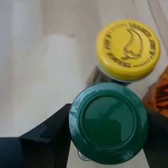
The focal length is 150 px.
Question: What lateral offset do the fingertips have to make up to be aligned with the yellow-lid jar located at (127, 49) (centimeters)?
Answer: right 2.0 cm

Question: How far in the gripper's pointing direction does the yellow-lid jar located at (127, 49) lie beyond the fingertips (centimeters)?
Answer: 1.6 cm

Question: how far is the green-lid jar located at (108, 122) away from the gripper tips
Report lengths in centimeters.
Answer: 2.9 cm

